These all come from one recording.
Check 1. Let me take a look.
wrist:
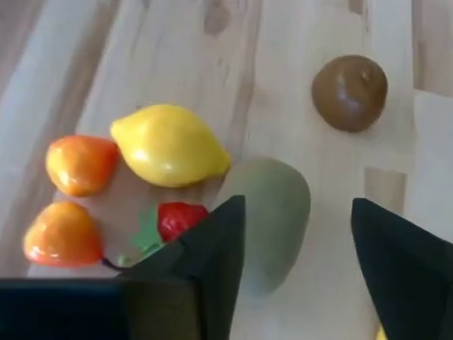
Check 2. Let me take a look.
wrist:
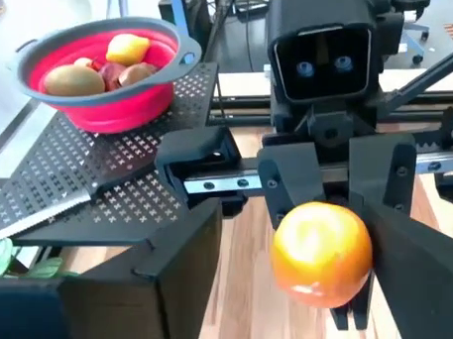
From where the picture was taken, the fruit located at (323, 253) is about 9 cm away.
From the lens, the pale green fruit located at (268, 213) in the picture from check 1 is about 15 cm away.
